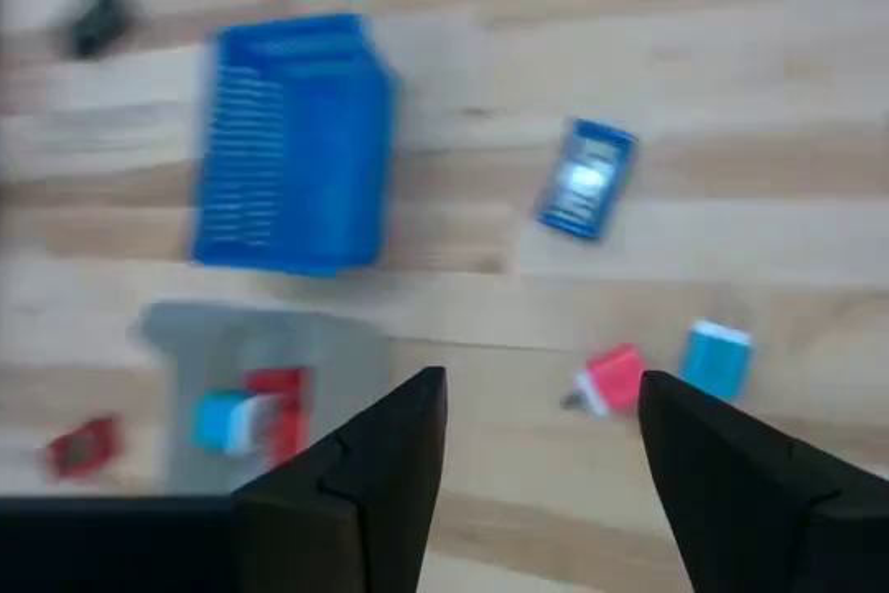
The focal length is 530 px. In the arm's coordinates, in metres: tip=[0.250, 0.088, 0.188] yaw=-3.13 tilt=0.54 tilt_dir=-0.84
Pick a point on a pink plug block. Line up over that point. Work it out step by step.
Pink plug block: at (609, 378)
Spot straight below the gripper: (647, 347)
Offset right in the image: about -0.016 m
Offset up in the image: about -0.015 m
Image right, in the arm's axes = (cos(yaw), sin(yaw)) = (cos(-3.13), sin(-3.13)) = (-1.000, -0.012)
Image up, in the arm's axes = (-sin(yaw), cos(yaw)) = (0.012, -1.000)
Move = offset right * image right + offset up * image up = -0.016 * (-1.000, -0.012) + (-0.015) * (0.012, -1.000) = (0.016, 0.015) m
Goal = tip + move = (0.250, 0.088) + (0.016, 0.015) = (0.266, 0.103) m
Distance to move = sqrt(0.016^2 + 0.015^2) = 0.022 m
Lined up to begin with (within 0.02 m)? 0.022 >= 0.02, so no
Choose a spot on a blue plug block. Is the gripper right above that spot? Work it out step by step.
Blue plug block: at (715, 359)
Spot straight below the gripper: (647, 347)
Offset right in the image: about 0.035 m
Offset up in the image: about -0.004 m
Image right, in the arm's axes = (cos(yaw), sin(yaw)) = (cos(-3.13), sin(-3.13)) = (-1.000, -0.012)
Image up, in the arm's axes = (-sin(yaw), cos(yaw)) = (0.012, -1.000)
Move = offset right * image right + offset up * image up = 0.035 * (-1.000, -0.012) + (-0.004) * (0.012, -1.000) = (-0.035, 0.004) m
Goal = tip + move = (0.250, 0.088) + (-0.035, 0.004) = (0.215, 0.092) m
Distance to move = sqrt((-0.035)^2 + 0.004^2) = 0.035 m
Lined up (within 0.02 m)? 0.035 >= 0.02, so no
